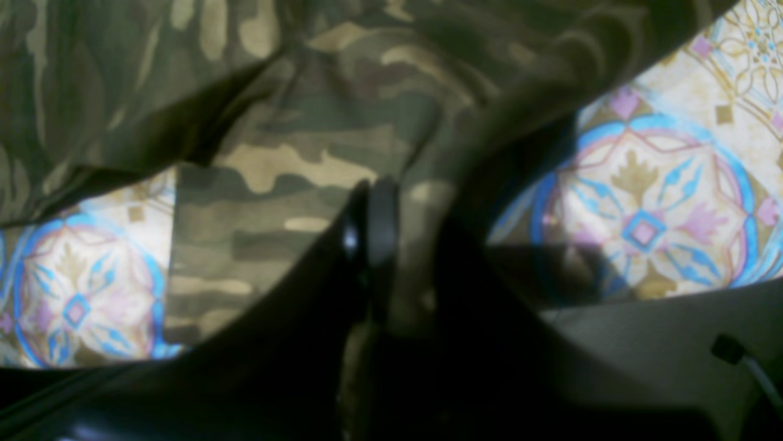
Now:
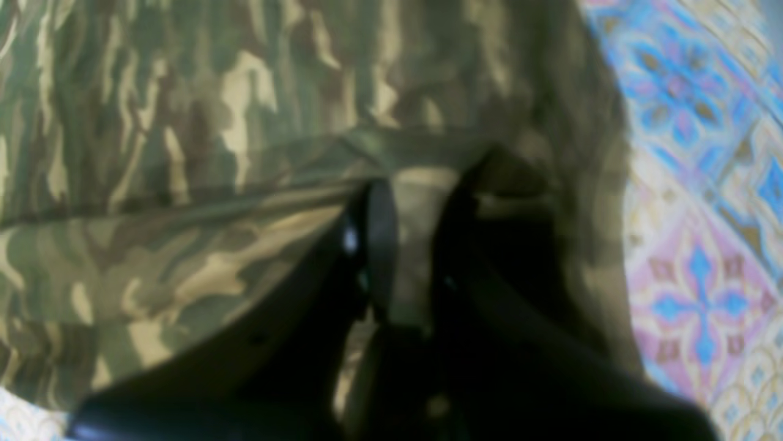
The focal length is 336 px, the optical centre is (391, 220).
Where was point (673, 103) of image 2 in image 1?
out of view
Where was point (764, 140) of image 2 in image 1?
out of view
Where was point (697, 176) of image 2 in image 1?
out of view
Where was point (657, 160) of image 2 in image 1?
out of view
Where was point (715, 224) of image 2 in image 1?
out of view
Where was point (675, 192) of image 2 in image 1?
out of view
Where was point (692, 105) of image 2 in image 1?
out of view
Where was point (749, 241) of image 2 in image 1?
out of view
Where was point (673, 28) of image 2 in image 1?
out of view
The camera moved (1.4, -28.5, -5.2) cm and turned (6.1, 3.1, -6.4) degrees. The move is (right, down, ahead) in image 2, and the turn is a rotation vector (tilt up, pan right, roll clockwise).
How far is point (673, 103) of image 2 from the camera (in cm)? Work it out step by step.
Same point in image 1: out of view, so can't triangulate
Estimated depth ~ 20.9 cm
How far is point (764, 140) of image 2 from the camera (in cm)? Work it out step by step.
Same point in image 1: out of view, so can't triangulate
Estimated depth ~ 20.5 cm
